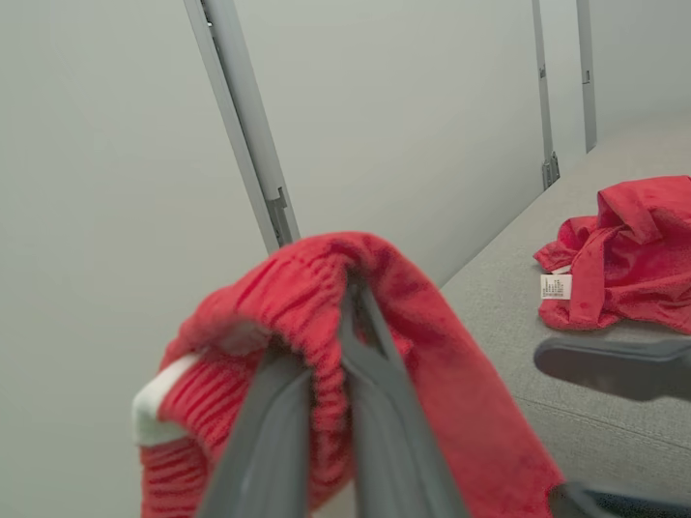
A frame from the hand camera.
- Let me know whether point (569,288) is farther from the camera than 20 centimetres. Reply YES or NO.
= YES
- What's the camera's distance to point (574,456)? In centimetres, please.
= 40
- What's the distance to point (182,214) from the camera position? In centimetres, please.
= 63
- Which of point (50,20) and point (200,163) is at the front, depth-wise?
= point (50,20)
